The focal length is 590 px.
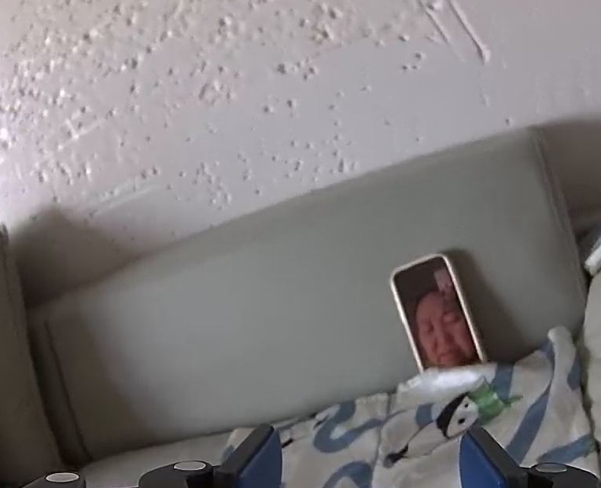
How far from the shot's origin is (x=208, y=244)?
0.881 metres

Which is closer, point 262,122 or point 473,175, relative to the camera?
point 473,175

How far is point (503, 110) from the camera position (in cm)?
75.8

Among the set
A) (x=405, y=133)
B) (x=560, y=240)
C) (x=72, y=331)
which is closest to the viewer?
(x=560, y=240)

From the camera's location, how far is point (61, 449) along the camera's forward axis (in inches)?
38.67

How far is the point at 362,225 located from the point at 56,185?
1.926 feet

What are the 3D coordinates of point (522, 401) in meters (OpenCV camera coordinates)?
(0.239, 0.169, 0.583)

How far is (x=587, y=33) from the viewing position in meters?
0.680

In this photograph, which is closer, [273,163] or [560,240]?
[560,240]

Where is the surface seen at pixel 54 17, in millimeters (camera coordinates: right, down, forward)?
(-417, -385, 870)

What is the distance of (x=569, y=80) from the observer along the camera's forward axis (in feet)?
2.345

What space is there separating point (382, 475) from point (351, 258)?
11.51 inches

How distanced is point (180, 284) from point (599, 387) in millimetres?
609

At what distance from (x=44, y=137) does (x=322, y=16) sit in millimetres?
537

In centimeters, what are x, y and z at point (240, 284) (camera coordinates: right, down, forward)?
(-8.7, 5.8, 84.1)

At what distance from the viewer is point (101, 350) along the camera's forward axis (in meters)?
0.959

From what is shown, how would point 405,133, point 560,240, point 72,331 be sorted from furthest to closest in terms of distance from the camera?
point 72,331
point 405,133
point 560,240

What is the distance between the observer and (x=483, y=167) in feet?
2.301

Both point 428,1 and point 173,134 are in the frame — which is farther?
point 173,134

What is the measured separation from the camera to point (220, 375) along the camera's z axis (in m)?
0.859

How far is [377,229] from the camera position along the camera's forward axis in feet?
2.482

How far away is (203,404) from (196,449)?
75 mm

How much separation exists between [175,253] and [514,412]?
0.570 meters
